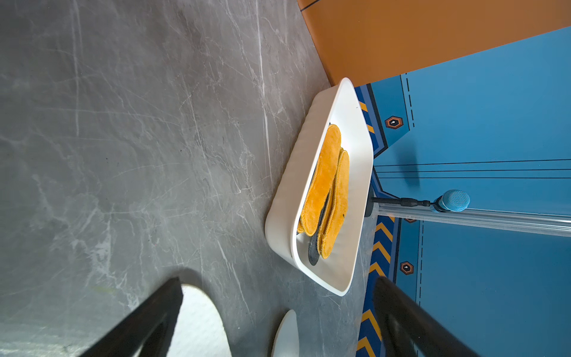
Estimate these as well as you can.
What's the as-the-crow-flies distance from the surface at (364,151) to the surface at (391,245), in inches?
Answer: Somewhere around 19.4 inches.
What's the camera depth reading for the surface at (52,19), in inches?
Answer: Somewhere near 5.8 inches.
When you look at this picture and think about how far things are from the camera, which would you say is nearer, the surface at (77,312) or the surface at (223,123)?
Answer: The surface at (77,312) is nearer the lens.
Give me the depth of the surface at (364,151). I need it in inches.
Answer: Depth: 20.4 inches.
